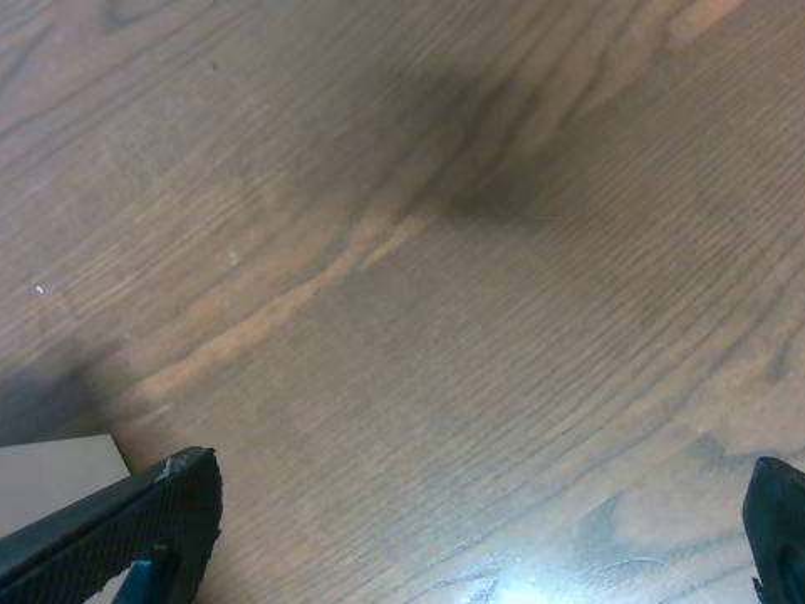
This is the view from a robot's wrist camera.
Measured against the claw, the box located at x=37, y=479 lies left.
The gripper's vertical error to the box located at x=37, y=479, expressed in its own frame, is 0.119 m down.
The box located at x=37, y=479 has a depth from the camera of 0.264 m.
